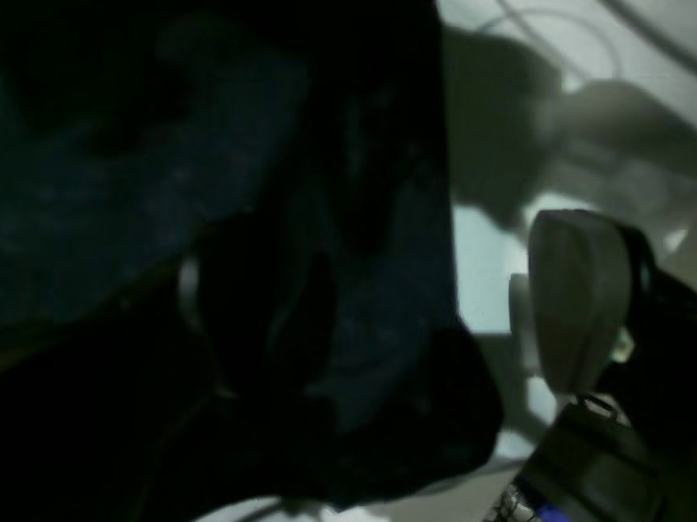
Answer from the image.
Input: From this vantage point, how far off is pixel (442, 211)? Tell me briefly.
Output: Pixel (442, 211) lies at roughly 194 millimeters from the camera.
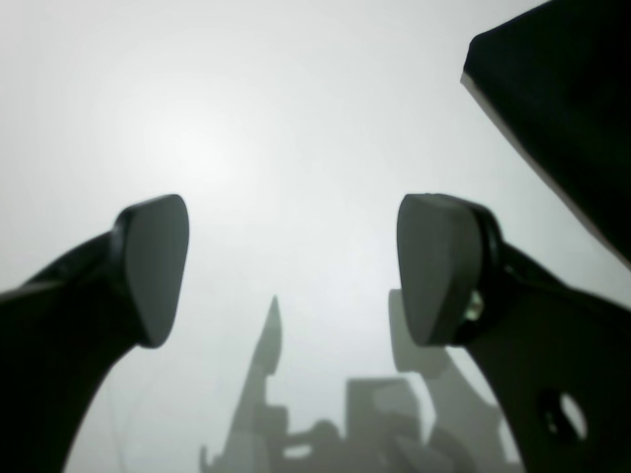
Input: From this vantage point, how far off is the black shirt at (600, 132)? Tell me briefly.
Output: The black shirt at (600, 132) lies at roughly 200 millimeters from the camera.
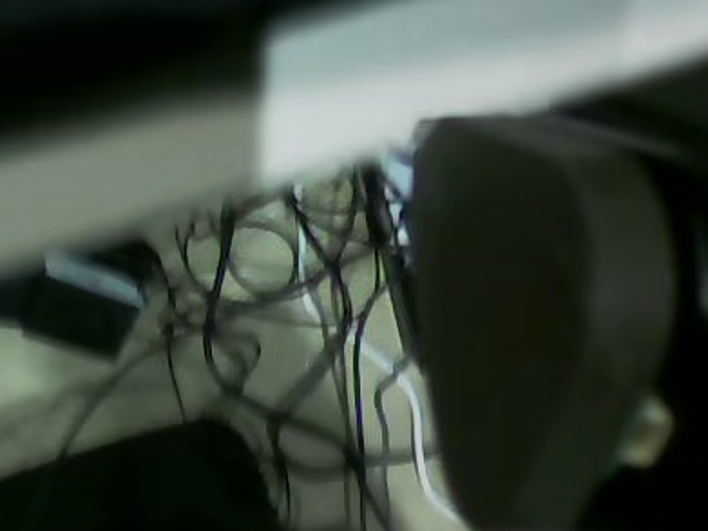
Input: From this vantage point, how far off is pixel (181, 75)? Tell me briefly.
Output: Pixel (181, 75) lies at roughly 127 millimeters from the camera.
